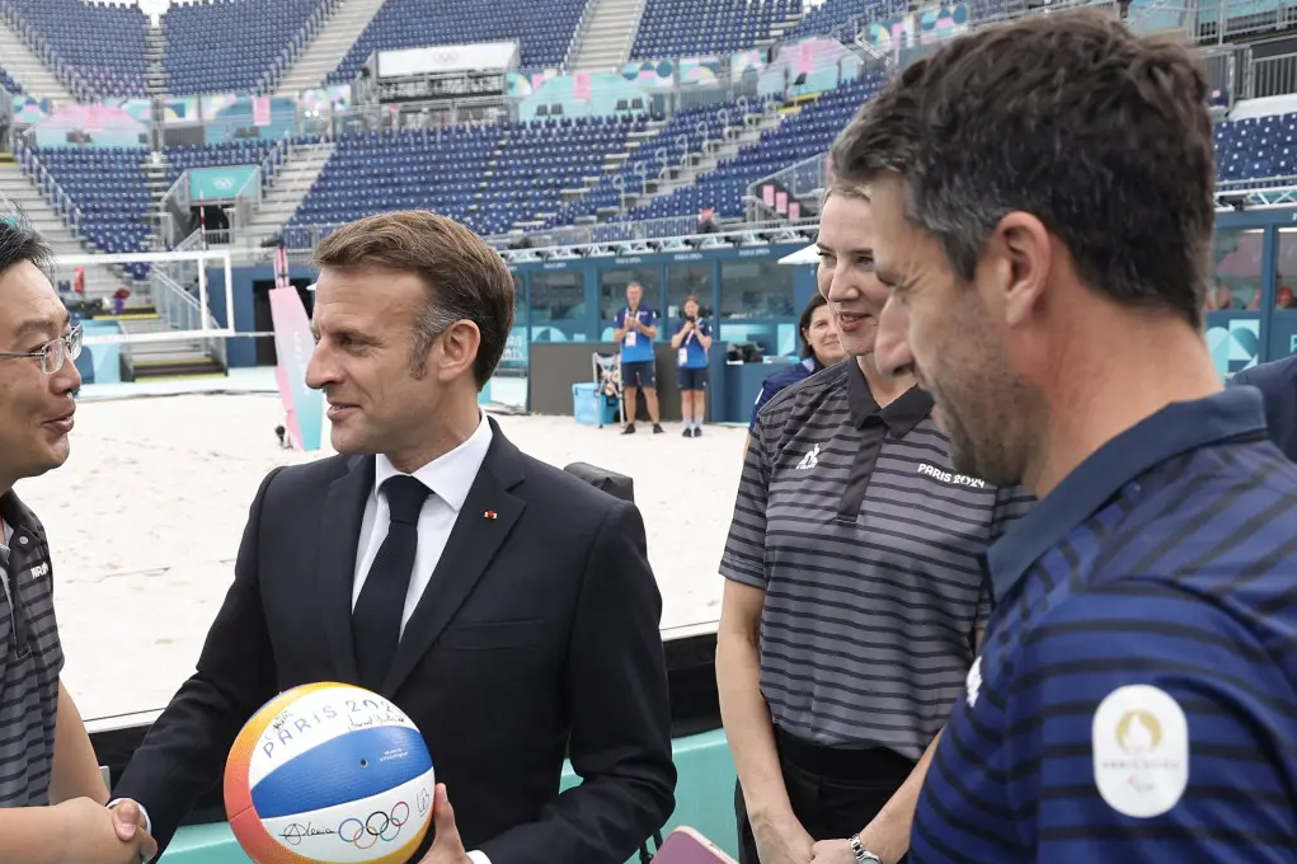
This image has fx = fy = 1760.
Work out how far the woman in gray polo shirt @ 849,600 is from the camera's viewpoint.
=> around 1.92 meters
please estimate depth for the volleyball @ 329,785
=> around 1.52 meters
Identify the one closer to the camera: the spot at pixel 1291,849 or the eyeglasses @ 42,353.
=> the spot at pixel 1291,849
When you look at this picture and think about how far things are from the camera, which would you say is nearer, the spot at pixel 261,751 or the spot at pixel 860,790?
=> the spot at pixel 261,751
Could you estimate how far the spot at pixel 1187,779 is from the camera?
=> around 1.00 meters
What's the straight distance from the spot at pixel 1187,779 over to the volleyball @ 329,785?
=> around 0.76 meters
